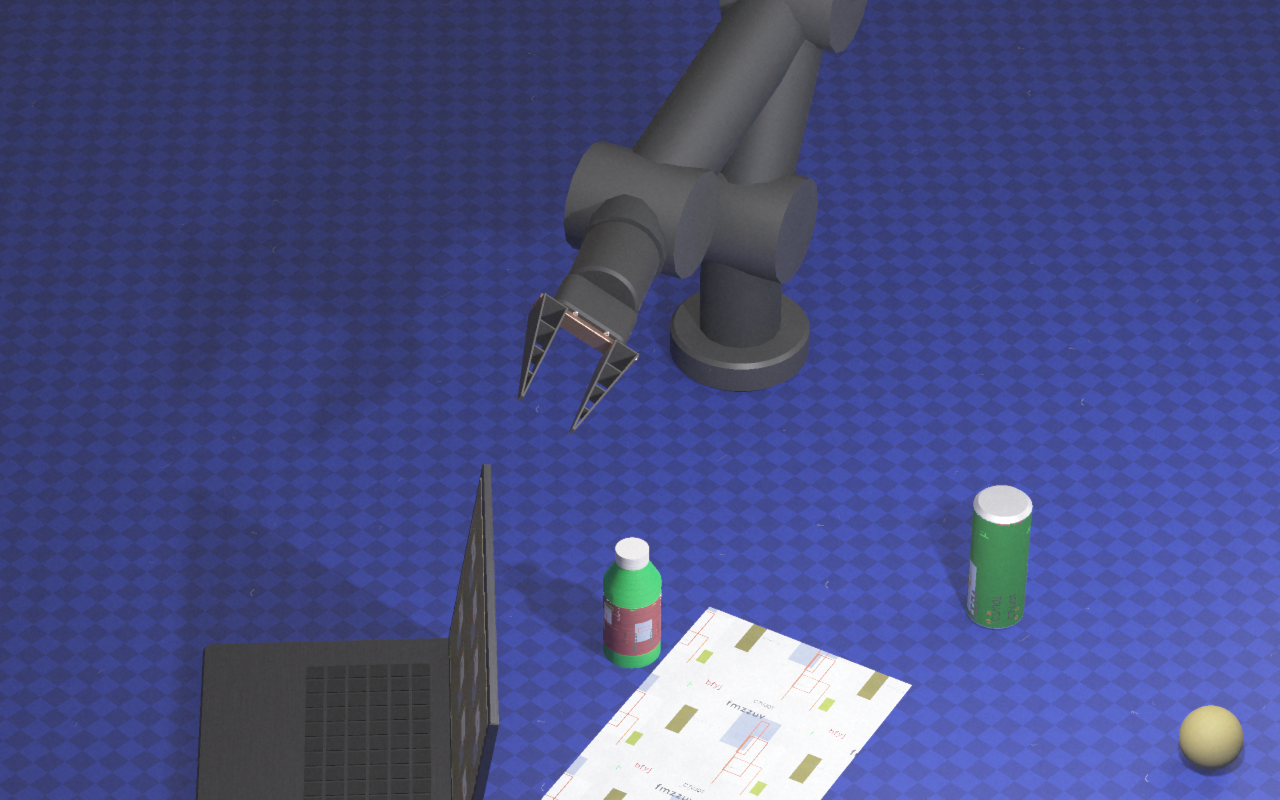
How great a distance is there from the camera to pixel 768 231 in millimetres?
4152

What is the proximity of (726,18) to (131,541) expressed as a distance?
74.8 cm

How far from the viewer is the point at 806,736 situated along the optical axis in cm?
388.2

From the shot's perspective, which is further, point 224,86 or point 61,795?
point 224,86

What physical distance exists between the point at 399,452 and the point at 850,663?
518mm

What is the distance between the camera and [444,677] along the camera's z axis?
3.923 meters

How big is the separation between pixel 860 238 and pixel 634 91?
0.351m

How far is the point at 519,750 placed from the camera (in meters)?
3.866

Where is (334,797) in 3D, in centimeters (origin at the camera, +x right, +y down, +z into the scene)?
(-26.6, 34.6, 379.9)

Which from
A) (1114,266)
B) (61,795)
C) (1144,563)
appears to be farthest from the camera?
(1114,266)

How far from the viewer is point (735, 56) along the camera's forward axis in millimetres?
4113

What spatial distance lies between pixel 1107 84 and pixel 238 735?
4.429 ft

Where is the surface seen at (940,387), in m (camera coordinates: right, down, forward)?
(0.295, -0.012, 4.275)

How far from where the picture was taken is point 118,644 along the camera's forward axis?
13.036ft

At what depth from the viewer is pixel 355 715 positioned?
388.1cm

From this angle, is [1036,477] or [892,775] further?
[1036,477]

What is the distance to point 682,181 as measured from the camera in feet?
13.319
